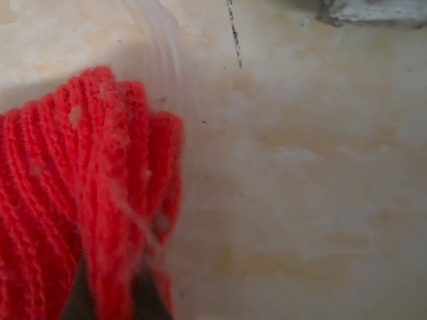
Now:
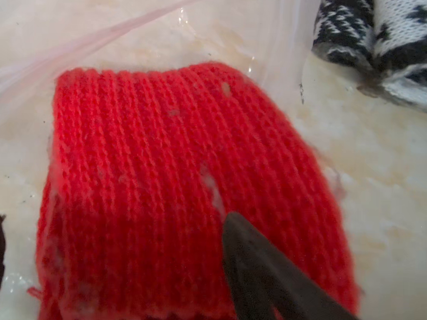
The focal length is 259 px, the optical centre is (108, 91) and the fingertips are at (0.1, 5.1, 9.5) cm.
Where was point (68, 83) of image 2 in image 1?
out of view
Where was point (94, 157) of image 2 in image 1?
out of view
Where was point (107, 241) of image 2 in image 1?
out of view
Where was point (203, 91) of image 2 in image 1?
[63, 124]
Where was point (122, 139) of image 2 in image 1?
out of view
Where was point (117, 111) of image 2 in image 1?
out of view
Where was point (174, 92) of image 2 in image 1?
[38, 136]
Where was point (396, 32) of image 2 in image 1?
out of view
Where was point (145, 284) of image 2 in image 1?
out of view
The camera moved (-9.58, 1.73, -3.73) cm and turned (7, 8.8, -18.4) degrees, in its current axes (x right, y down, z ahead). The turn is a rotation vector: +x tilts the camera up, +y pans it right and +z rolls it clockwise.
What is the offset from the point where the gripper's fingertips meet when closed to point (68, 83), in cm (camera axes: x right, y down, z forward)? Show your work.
Match in image 1: out of view, so can't triangulate
Estimated depth ≈ 14.3 cm
Right of the camera = (x - centre x) · depth / focal length = (68 - 108) · 14.3 / 259 = -2.2 cm
Down from the camera = (y - centre y) · depth / focal length = (83 - 91) · 14.3 / 259 = -0.4 cm
Offset = (right, down, depth) - fingertips = (-2.2, -0.4, 14.3) - (0.1, 5.1, 9.5) = (-2.3, -5.5, 4.8) cm
Between the fingers? no
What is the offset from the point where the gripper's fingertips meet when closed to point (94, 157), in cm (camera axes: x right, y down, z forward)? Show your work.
Match in image 1: out of view, so can't triangulate
Estimated depth ≈ 11.5 cm
Right of the camera ≈ -0.6 cm
Down from the camera ≈ 2.7 cm
Offset = (right, down, depth) - fingertips = (-0.6, 2.7, 11.5) - (0.1, 5.1, 9.5) = (-0.7, -2.4, 2.0) cm
Between the fingers? no
